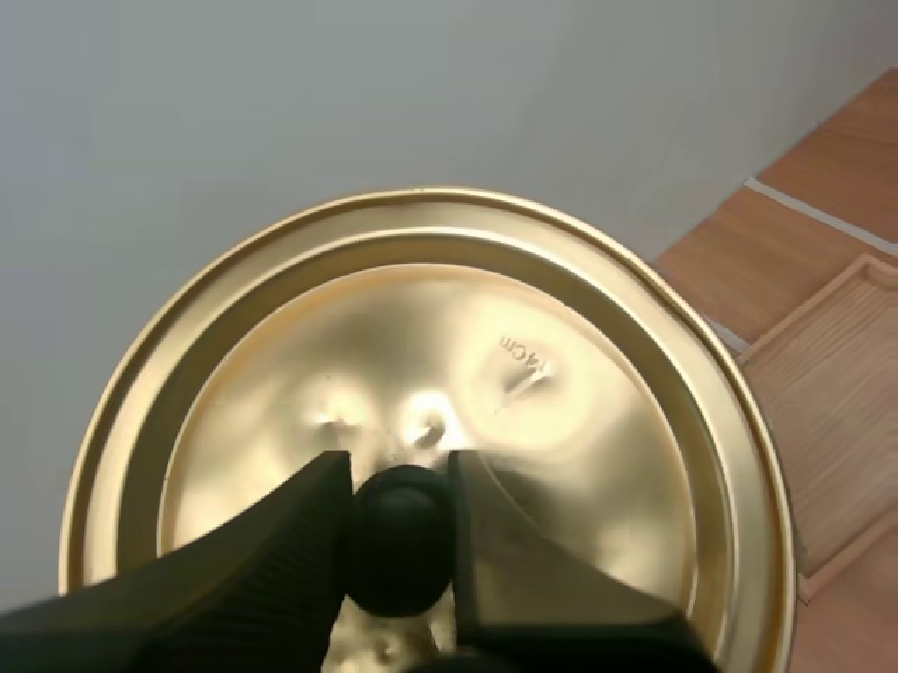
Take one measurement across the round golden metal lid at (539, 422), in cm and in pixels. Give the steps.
Actual size ≈ 16.1 cm
Opposite edges: (117, 372), (773, 450)
Apparent size = √((773 - 117)² + (450 - 372)²) = 661 px
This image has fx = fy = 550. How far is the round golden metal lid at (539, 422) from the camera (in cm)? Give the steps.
Depth = focal length · actual size / apparent size = 550 · 16.1 / 661 = 13.4 cm
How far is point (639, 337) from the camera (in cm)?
13.6
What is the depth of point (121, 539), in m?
0.134
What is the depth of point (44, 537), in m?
0.382
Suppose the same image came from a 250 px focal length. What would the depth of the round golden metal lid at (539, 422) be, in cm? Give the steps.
Depth = focal length · actual size / apparent size = 250 · 16.1 / 661 = 6.1 cm
